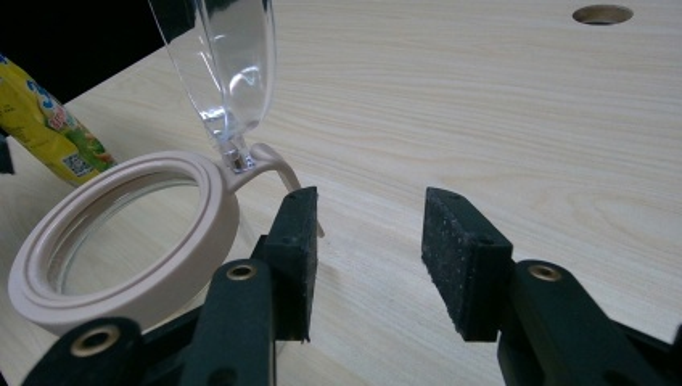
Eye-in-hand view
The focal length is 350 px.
Question: Where along the depth axis is the jar at x=121, y=242, counting from the camera? Round it. Tell me briefly.
Answer: That's 26 centimeters.

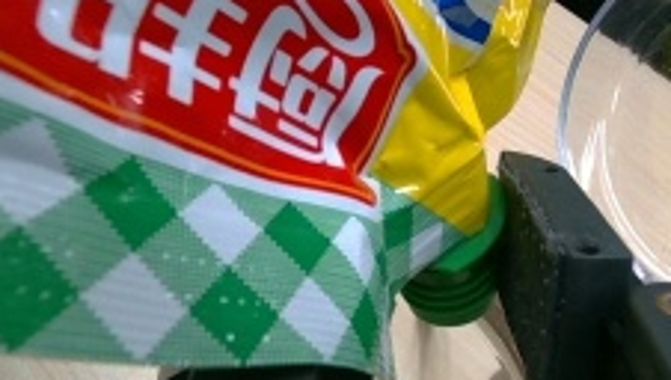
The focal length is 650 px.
Question: Where along the depth axis is the surface at x=307, y=307, counting from the camera? Round it. Tell me briefly.
Answer: That's 6 centimeters.

